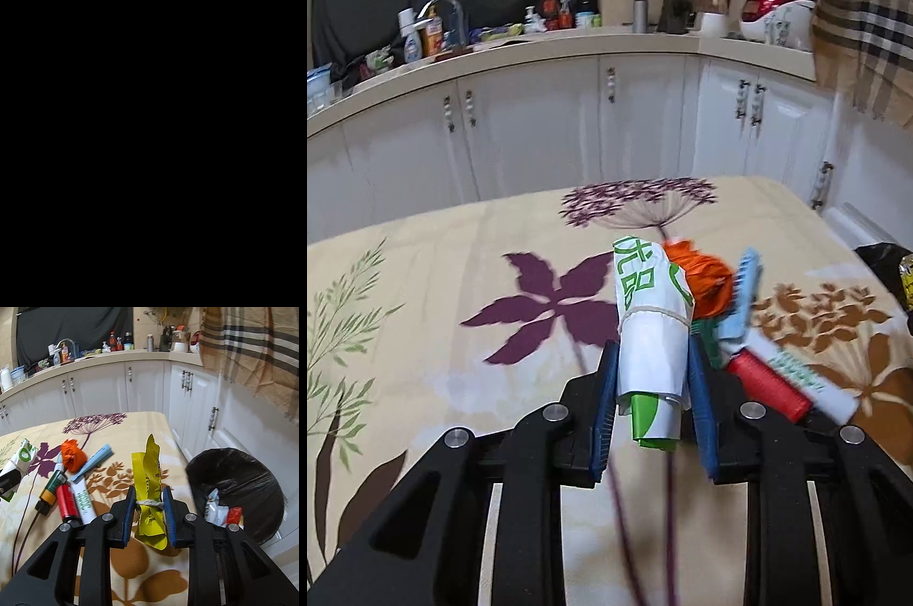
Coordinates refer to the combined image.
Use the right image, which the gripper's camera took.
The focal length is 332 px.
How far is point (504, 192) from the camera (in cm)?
101.6
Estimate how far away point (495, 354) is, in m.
0.192
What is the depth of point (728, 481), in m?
0.064
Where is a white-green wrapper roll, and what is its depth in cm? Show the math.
Pixel: (651, 331)
Edge pixels: (620, 344), (689, 342)
Size in the image = sqrt((689 - 620)**2 + (344 - 342)**2) = 69 px
Real size ~ 2.4 cm
Distance = focal length * real size / size in the image = 332 * 2.4 / 69 = 11.5 cm
